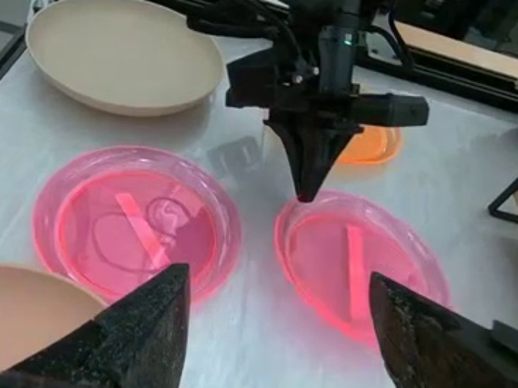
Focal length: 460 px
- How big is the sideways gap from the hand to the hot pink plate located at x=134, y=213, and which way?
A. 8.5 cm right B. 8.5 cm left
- B.
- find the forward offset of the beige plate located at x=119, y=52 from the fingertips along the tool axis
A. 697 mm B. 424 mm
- B.
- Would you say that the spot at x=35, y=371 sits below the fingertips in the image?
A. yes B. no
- A.
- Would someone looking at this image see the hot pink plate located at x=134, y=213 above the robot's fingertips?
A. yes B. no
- A.
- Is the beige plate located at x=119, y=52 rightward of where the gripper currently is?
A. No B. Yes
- A.
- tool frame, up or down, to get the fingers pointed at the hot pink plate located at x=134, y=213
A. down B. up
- A.
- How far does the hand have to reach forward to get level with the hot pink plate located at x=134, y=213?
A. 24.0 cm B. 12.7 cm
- A.
